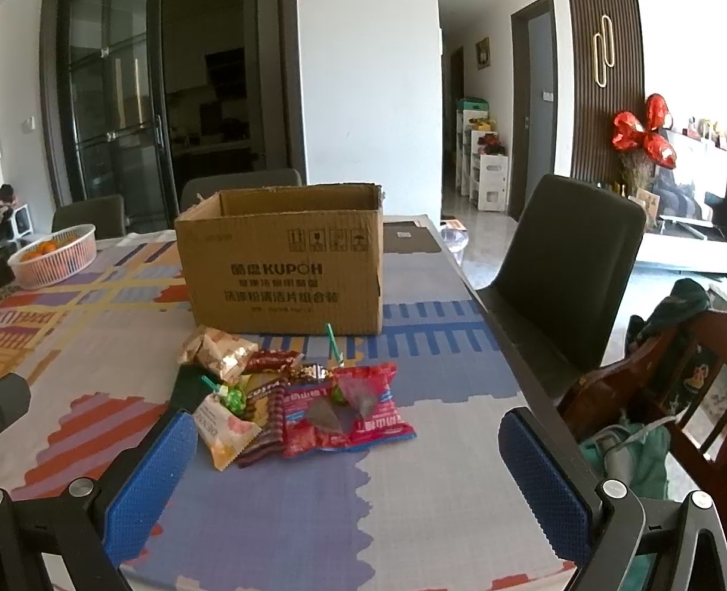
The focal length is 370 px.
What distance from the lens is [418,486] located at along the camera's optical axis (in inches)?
9.88

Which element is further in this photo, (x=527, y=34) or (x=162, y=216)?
(x=527, y=34)

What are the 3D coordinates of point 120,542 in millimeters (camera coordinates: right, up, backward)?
(-51, -52, -52)

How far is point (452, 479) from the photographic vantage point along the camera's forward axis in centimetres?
25.5

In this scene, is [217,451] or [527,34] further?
[527,34]

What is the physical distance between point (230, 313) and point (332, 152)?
1266 mm

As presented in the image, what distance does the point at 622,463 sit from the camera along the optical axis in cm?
37.8

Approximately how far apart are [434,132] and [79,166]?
6.430 ft

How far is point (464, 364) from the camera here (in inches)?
14.93

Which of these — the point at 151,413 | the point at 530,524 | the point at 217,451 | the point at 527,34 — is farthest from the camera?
the point at 527,34

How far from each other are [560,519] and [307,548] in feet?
0.654

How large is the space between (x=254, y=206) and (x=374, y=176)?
1155 mm

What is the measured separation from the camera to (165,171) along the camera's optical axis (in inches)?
64.05

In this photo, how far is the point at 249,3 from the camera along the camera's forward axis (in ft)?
4.454

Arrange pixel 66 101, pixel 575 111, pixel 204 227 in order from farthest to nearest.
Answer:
pixel 575 111, pixel 66 101, pixel 204 227

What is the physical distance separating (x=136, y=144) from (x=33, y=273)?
1344 millimetres

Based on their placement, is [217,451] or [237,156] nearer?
[217,451]

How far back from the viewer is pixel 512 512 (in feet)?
0.717

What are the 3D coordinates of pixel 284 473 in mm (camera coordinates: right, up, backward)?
(-62, -141, -263)

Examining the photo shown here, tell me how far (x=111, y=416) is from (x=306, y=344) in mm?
239

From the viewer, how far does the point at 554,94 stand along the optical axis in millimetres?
2226

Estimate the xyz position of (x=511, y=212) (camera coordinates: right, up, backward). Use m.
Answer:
(1.543, 0.860, -3.562)

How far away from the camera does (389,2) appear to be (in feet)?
3.907
